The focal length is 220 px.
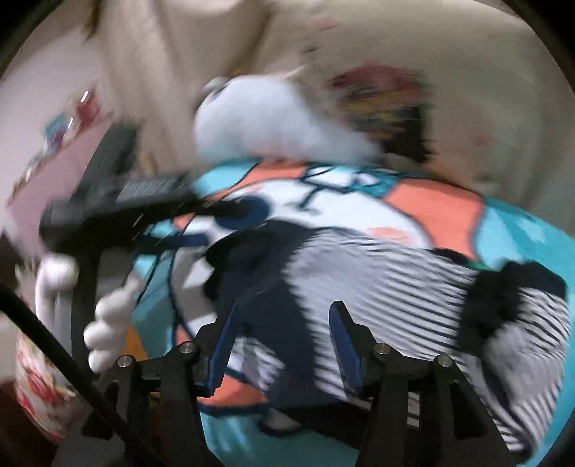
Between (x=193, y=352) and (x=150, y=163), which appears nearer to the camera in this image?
(x=193, y=352)

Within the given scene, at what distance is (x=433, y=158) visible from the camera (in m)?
0.220

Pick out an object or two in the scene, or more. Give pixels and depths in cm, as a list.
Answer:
- pants [377, 287]: 15.3 cm

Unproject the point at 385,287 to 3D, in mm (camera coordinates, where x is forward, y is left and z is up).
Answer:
(152, -77, -31)

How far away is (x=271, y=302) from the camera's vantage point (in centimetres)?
15.7

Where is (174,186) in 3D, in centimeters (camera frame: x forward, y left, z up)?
(12.0, 6.7, 3.7)

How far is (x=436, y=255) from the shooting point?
15.5 cm

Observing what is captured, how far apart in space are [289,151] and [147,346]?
1.170 feet

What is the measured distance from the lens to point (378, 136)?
26.2 cm

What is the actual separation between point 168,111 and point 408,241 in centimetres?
76.7

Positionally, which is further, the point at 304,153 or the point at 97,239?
the point at 304,153

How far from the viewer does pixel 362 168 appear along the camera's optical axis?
31.8cm

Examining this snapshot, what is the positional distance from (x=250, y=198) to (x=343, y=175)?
14.7cm

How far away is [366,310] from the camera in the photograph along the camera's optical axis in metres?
0.146

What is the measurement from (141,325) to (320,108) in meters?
0.402

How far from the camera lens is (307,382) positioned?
4.57 inches

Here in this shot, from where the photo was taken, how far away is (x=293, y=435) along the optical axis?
95mm

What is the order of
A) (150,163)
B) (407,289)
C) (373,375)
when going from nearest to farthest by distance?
(373,375) < (407,289) < (150,163)
